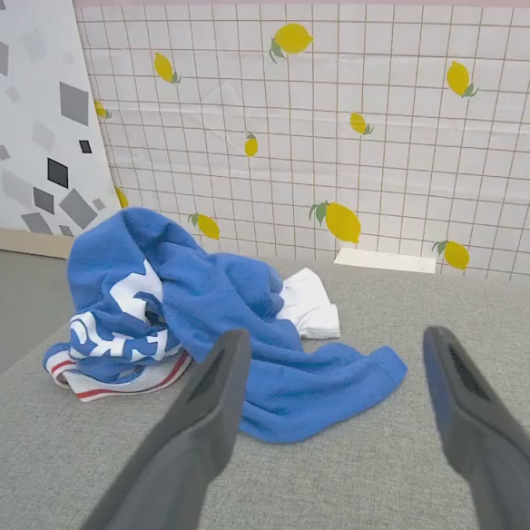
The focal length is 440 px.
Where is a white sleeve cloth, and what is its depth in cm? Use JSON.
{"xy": [308, 309], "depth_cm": 38.1}
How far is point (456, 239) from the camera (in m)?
0.94
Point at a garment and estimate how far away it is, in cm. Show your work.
Pixel: (311, 388)
Endpoints: (68, 269), (385, 397)
Size in the image = sqrt((385 - 68)^2 + (397 - 269)^2) = 342 px
Actual size ≈ 23.6 cm
Distance = focal length * actual size / size in the image = 440 * 23.6 / 342 = 30.4 cm
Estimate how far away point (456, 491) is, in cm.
24.4
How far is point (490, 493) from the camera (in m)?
0.07
